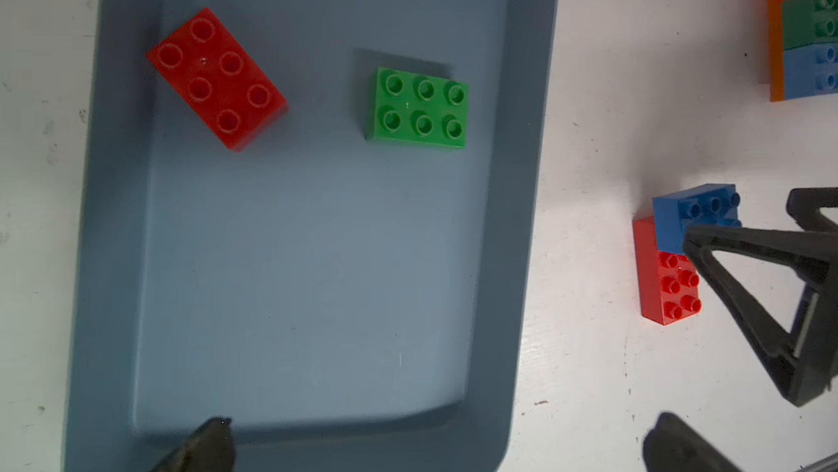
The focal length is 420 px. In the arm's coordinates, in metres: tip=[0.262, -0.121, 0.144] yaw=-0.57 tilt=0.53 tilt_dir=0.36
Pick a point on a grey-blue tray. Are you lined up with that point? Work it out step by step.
Grey-blue tray: pixel (306, 284)
Where the gripper would land: (361, 286)
Gap right in the image ≈ -0.028 m
Gap up in the image ≈ 0.003 m
Image right, in the arm's axes = (cos(yaw), sin(yaw)) = (cos(-0.57), sin(-0.57)) = (0.842, -0.540)
Image up, in the arm's axes = (-sin(yaw), cos(yaw)) = (0.540, 0.842)
Move = gap right × image right + gap up × image up = -0.028 × (0.842, -0.540) + 0.003 × (0.540, 0.842) = (-0.022, 0.018) m
Goal = tip + move = (0.262, -0.121) + (-0.022, 0.018) = (0.240, -0.103) m
Length of the move = √((-0.022)² + 0.018²) = 0.028 m
Lined up (within 0.02 m)? 0.028 ≥ 0.02, so no
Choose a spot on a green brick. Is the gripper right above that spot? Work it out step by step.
Green brick: pixel (420, 108)
Where the gripper would land: (361, 286)
Gap right in the image ≈ 0.027 m
Gap up in the image ≈ 0.086 m
Image right, in the arm's axes = (cos(yaw), sin(yaw)) = (cos(-0.57), sin(-0.57)) = (0.842, -0.540)
Image up, in the arm's axes = (-sin(yaw), cos(yaw)) = (0.540, 0.842)
Move = gap right × image right + gap up × image up = 0.027 × (0.842, -0.540) + 0.086 × (0.540, 0.842) = (0.069, 0.058) m
Goal = tip + move = (0.262, -0.121) + (0.069, 0.058) = (0.331, -0.063) m
Length of the move = √(0.069² + 0.058²) = 0.090 m
Lined up (within 0.02 m)? 0.090 ≥ 0.02, so no
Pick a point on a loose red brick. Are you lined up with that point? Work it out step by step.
Loose red brick: pixel (215, 77)
Where the gripper would land: (361, 286)
Gap right in the image ≈ -0.063 m
Gap up in the image ≈ 0.095 m
Image right, in the arm's axes = (cos(yaw), sin(yaw)) = (cos(-0.57), sin(-0.57)) = (0.842, -0.540)
Image up, in the arm's axes = (-sin(yaw), cos(yaw)) = (0.540, 0.842)
Move = gap right × image right + gap up × image up = -0.063 × (0.842, -0.540) + 0.095 × (0.540, 0.842) = (-0.002, 0.114) m
Goal = tip + move = (0.262, -0.121) + (-0.002, 0.114) = (0.260, -0.007) m
Length of the move = √((-0.002)² + 0.114²) = 0.114 m
Lined up (within 0.02 m)? 0.114 ≥ 0.02, so no
